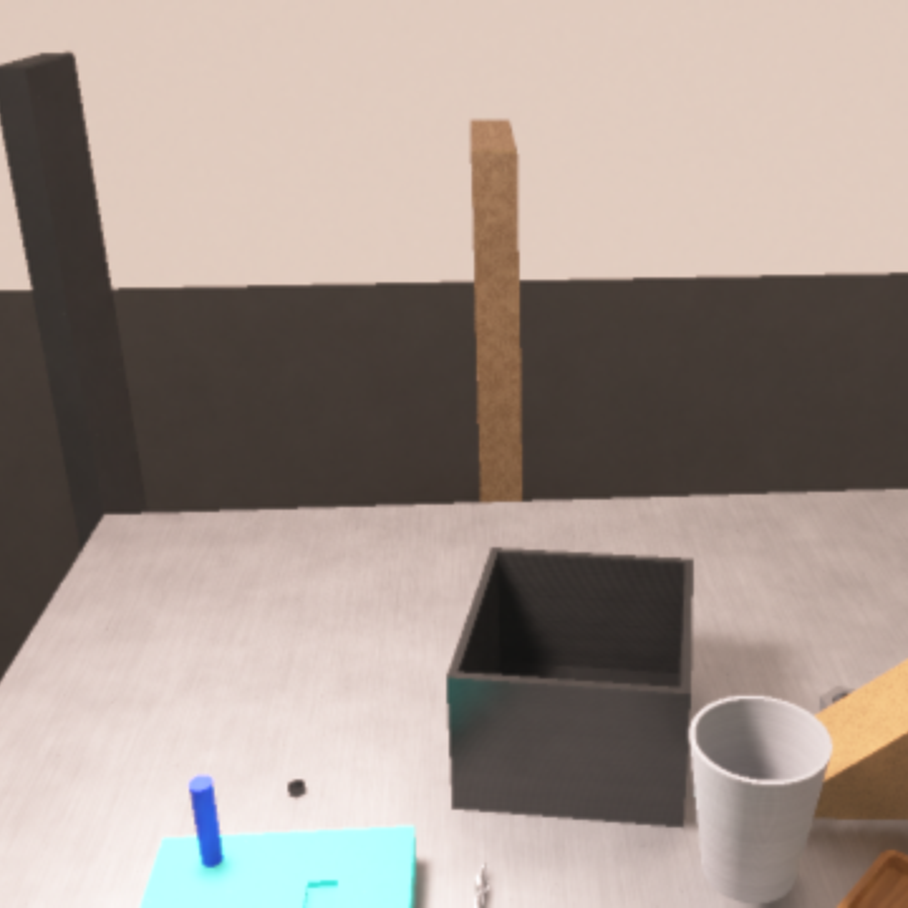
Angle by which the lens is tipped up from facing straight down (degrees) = 66
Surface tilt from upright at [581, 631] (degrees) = 0
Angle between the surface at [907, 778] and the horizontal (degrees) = 90
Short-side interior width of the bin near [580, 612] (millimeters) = 156
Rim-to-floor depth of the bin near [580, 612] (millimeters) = 109
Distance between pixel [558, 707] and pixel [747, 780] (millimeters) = 149
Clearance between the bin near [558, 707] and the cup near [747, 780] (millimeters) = 12
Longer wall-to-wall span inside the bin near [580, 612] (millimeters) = 176
